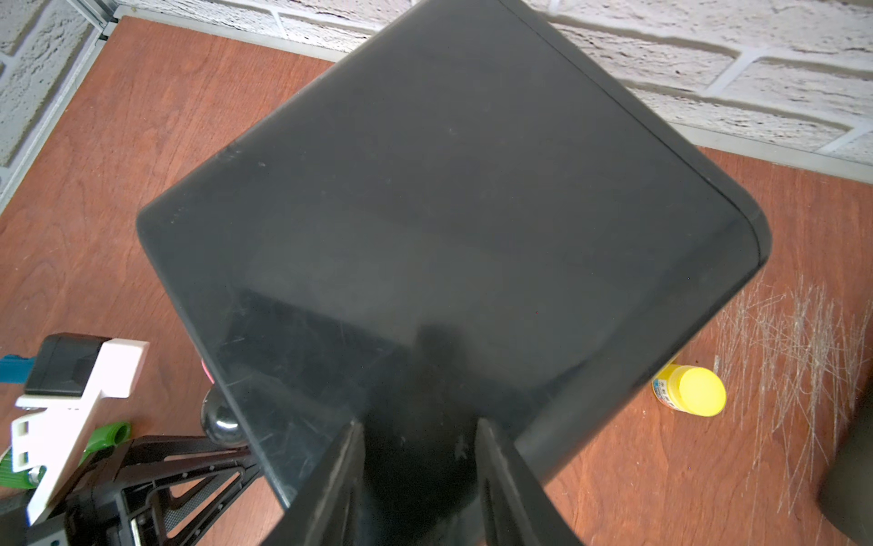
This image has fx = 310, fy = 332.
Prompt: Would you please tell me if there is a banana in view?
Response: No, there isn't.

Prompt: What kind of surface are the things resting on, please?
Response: A reddish-brown wood-grain surface.

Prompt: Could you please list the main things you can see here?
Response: I can see a large dark panel with rounded corners, a small tub with a yellow lid, black gripper fingers, and part of another mechanical device with white, green and blue parts.

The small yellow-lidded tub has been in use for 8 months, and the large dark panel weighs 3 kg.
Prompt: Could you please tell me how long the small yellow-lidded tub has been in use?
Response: It has been in use for 8 months.

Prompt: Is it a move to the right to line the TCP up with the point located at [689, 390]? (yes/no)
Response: Yes

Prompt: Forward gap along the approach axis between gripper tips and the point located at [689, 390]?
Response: Approximately 11.0 centimetres

